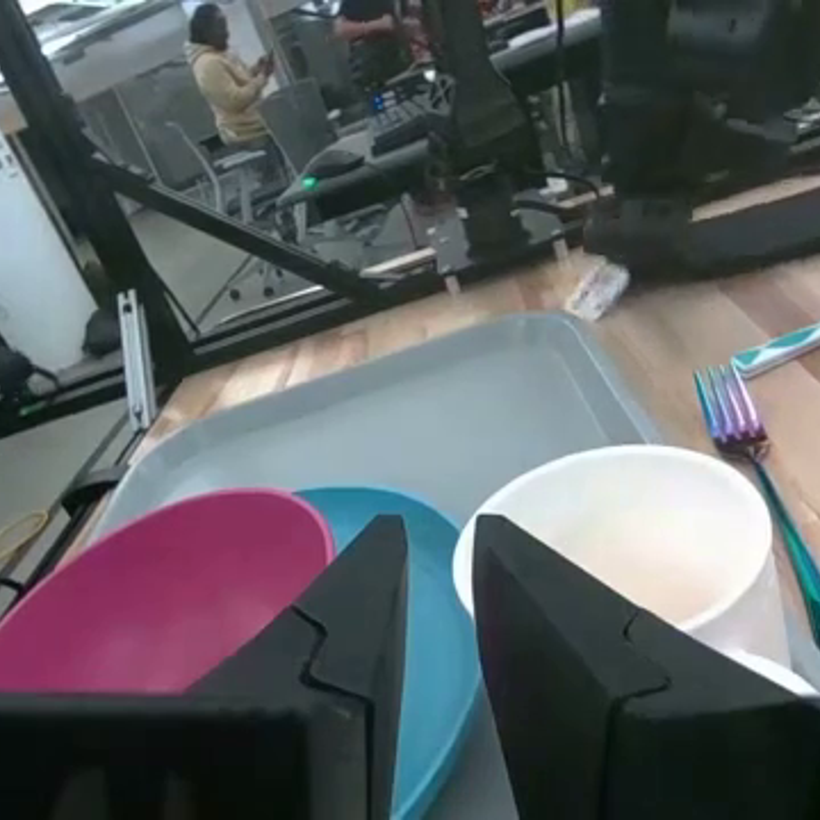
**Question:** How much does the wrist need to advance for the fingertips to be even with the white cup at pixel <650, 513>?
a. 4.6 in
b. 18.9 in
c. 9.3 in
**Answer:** a. 4.6 in

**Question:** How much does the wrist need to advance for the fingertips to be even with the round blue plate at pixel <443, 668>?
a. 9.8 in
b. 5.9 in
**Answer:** b. 5.9 in

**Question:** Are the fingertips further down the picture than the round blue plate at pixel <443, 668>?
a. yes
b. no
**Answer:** b. no

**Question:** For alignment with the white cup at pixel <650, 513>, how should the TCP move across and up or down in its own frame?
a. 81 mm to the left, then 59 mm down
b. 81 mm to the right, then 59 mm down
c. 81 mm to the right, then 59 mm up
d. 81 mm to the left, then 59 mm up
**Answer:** b. 81 mm to the right, then 59 mm down

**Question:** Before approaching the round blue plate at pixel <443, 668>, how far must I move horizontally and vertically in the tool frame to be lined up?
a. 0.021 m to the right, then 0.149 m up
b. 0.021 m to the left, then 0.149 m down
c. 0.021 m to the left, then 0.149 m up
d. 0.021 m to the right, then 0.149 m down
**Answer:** d. 0.021 m to the right, then 0.149 m down

